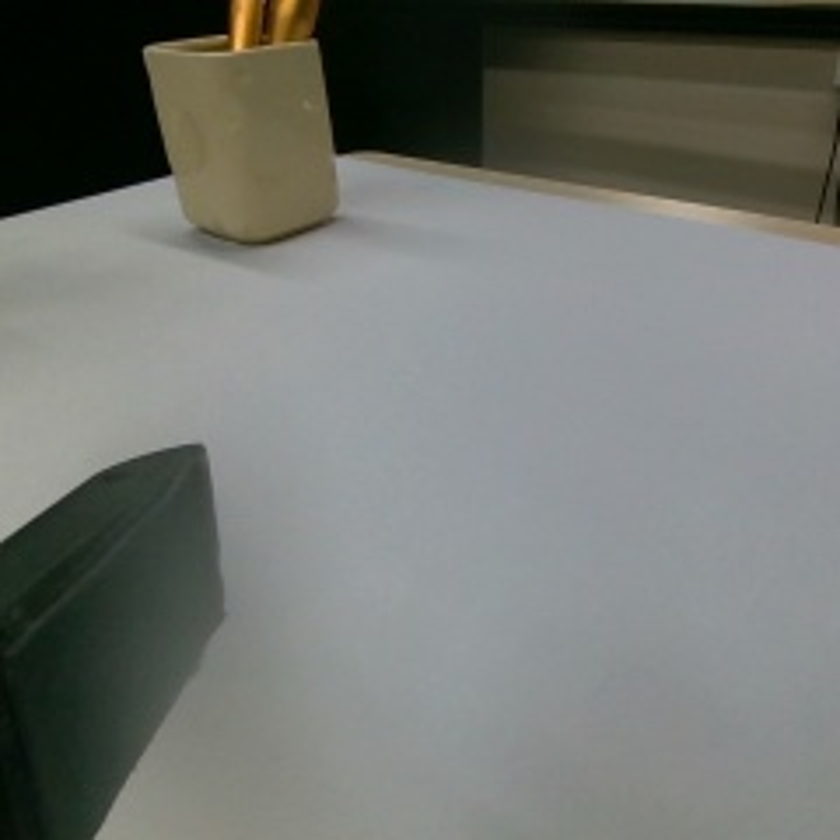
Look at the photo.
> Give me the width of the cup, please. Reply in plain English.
Close to 97 mm.
